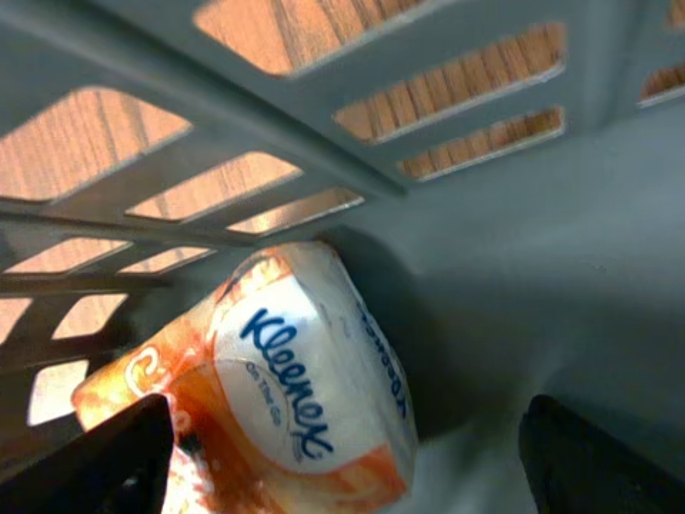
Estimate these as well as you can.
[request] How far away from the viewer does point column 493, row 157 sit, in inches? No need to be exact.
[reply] Somewhere near 3in.
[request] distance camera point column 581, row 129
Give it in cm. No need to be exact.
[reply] Roughly 8cm from the viewpoint.
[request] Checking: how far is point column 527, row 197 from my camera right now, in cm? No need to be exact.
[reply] Roughly 9cm.
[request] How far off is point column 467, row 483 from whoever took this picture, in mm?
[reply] 104mm from the camera.
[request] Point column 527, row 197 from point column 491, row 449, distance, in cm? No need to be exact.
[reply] It comes to 5cm.
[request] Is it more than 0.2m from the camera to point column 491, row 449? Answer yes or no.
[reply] No.
